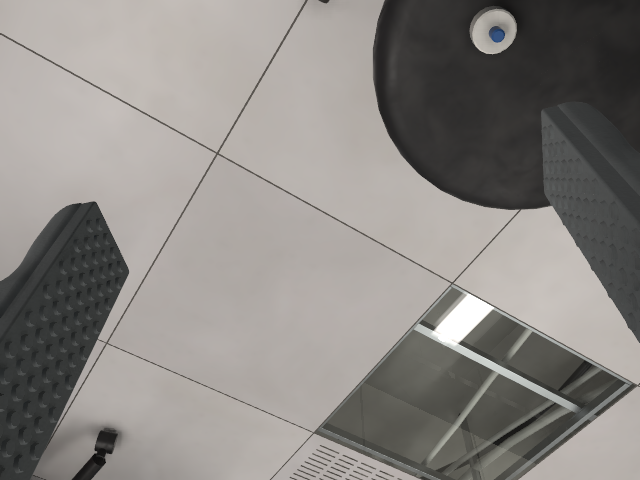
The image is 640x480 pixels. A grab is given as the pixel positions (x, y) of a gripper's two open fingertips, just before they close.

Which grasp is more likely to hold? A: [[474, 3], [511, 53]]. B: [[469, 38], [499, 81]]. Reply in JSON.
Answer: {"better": "A", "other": "finger_hits_object"}

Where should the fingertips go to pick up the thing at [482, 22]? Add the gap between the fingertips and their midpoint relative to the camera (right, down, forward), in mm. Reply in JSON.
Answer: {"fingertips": [[466, 54], [519, 2]], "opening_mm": 62, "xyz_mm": [158, -193, 557]}

